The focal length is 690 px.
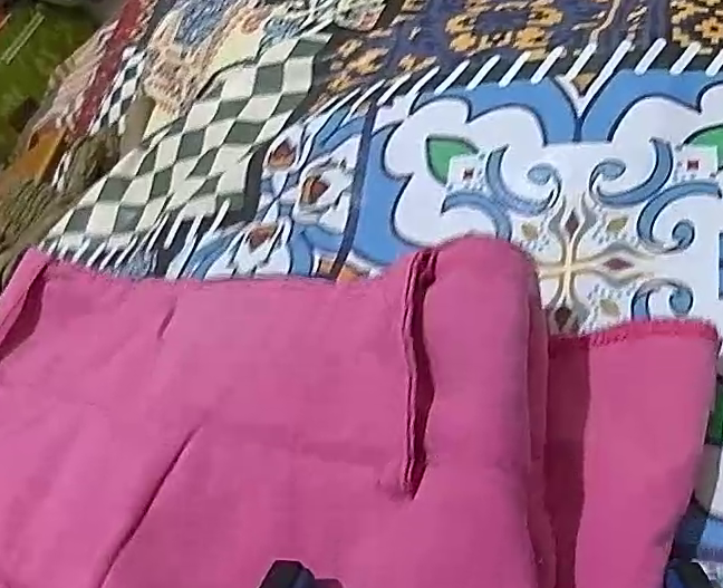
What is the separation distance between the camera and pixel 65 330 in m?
0.204

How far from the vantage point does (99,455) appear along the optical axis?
0.154 m

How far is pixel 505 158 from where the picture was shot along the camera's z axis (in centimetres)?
18.5

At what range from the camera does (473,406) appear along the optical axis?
118mm

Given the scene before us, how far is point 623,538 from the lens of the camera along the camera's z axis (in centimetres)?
10.6

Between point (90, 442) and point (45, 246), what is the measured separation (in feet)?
0.571

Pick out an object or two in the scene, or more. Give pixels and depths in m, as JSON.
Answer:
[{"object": "pants", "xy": [280, 476], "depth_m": 0.129}]

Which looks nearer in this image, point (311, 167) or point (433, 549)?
point (433, 549)

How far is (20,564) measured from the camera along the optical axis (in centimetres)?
13.9

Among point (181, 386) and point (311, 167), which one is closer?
point (181, 386)

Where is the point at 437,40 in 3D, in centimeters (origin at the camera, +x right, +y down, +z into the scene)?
(2.5, -9.5, 24.5)

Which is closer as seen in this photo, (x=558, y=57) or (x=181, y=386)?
(x=181, y=386)

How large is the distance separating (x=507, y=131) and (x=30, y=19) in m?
1.704

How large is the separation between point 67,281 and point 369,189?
0.103 metres

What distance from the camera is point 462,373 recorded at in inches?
4.81

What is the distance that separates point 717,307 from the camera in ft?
0.444

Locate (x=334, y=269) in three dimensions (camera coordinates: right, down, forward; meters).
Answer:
(-0.008, -0.007, 0.198)

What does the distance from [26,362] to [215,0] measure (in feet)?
0.934
